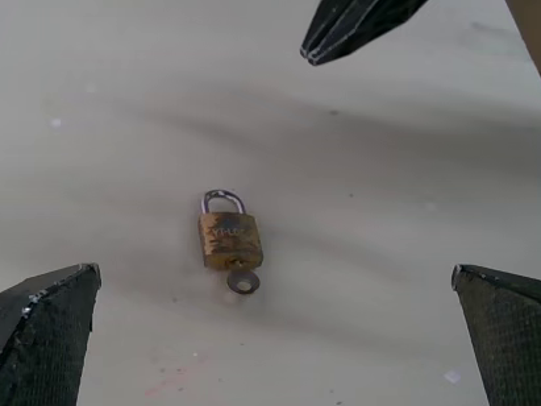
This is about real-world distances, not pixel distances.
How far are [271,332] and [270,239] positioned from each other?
45mm

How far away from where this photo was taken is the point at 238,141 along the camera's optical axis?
25.7 cm

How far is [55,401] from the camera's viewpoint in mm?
74

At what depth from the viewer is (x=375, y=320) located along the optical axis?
188 mm

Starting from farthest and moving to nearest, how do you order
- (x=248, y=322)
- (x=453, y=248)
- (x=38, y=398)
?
(x=453, y=248)
(x=248, y=322)
(x=38, y=398)

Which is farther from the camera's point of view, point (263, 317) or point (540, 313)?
point (263, 317)

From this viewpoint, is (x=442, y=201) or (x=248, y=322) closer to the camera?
(x=248, y=322)

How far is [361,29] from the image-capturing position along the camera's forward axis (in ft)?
0.646

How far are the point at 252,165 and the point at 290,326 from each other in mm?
89

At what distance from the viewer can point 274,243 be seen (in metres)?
0.209

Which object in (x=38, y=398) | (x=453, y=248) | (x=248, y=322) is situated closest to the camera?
(x=38, y=398)

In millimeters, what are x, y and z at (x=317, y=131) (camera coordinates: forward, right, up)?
(276, 24, 37)

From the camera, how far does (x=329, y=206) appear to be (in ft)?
0.759

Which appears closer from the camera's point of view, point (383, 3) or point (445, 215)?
point (383, 3)

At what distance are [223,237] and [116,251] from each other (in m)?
0.041

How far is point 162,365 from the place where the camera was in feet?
0.526

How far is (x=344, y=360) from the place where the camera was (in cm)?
17.4

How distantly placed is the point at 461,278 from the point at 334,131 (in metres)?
0.185

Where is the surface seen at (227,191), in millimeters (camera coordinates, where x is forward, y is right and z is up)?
(226, -19, 5)

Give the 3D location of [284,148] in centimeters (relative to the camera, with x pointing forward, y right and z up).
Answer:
(25.9, 0.7, 2.7)

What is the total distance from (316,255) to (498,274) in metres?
0.116

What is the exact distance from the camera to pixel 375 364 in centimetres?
17.4

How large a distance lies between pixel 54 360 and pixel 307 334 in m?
0.116
